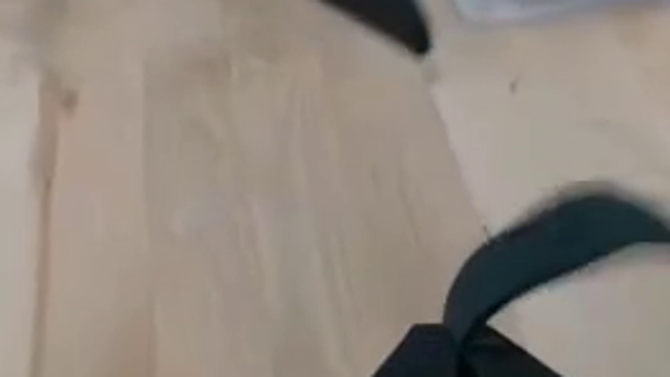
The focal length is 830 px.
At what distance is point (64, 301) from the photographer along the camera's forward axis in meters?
0.35

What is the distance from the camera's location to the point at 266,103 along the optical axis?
16.01 inches

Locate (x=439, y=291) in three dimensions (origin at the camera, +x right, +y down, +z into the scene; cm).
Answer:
(4.1, 4.0, 31.8)

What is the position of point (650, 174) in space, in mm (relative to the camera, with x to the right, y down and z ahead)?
(131, -6, 336)

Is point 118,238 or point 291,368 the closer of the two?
point 291,368

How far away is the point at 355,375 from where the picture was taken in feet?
0.99

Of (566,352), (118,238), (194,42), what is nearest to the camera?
(566,352)

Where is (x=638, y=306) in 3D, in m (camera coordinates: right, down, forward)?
(0.112, 0.044, 0.298)

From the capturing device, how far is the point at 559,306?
30.5 centimetres

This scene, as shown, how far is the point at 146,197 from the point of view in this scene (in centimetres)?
38.1

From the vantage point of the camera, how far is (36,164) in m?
0.41

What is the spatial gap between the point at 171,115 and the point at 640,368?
24.9 centimetres

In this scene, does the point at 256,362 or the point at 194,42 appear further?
the point at 194,42

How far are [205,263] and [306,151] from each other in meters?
0.07

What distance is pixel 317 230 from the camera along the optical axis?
35.0cm

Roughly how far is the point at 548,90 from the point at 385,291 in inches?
5.06

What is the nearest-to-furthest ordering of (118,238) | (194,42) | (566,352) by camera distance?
(566,352) → (118,238) → (194,42)

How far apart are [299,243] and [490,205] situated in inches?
3.20

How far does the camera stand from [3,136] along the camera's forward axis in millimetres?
428

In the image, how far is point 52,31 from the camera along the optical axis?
18.90 inches

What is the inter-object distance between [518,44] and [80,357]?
0.805ft

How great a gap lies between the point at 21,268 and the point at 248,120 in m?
0.12
